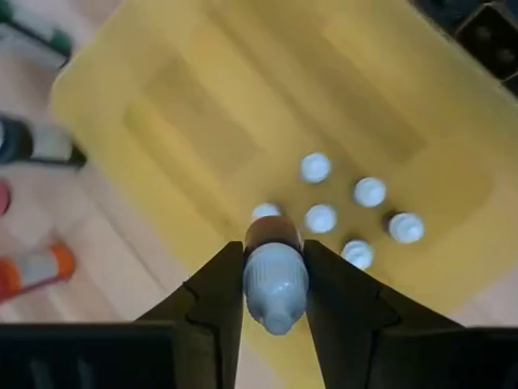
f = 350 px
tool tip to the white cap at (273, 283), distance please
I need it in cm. 3 cm
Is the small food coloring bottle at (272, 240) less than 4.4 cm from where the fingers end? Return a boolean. true
